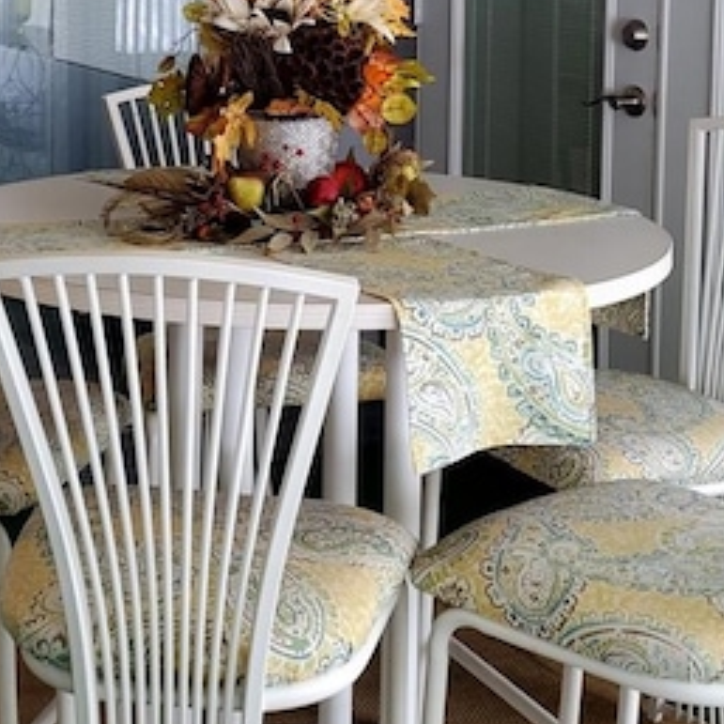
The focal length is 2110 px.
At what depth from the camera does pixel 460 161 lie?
474 cm

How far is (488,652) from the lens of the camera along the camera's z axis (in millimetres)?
3751

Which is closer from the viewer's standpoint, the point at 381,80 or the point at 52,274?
the point at 52,274

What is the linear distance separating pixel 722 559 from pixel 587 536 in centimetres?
15

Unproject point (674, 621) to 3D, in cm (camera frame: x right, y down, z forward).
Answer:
(33, 28, 226)

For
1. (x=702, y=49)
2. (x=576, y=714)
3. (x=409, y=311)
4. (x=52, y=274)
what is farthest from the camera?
(x=702, y=49)

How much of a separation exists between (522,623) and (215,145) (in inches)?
31.4

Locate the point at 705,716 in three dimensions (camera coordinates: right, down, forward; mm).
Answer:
(557, 576, 3443)

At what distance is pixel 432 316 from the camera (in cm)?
245

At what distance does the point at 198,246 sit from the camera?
2.75 meters

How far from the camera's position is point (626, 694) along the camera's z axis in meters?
2.81

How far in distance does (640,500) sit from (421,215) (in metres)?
0.61

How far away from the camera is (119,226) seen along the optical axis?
2881 mm

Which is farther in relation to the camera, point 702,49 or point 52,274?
point 702,49

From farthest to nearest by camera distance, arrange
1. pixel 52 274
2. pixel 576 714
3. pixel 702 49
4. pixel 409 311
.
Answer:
pixel 702 49 > pixel 576 714 > pixel 409 311 > pixel 52 274

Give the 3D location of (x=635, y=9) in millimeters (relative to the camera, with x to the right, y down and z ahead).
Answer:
(537, -693, 4175)

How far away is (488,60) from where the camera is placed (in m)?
4.65

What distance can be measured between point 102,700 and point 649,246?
1.05 m

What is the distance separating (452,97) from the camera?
15.5 feet

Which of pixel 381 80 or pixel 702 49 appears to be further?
pixel 702 49

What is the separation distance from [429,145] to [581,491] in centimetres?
231

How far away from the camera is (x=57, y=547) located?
2.13 metres

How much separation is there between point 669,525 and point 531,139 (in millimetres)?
2202
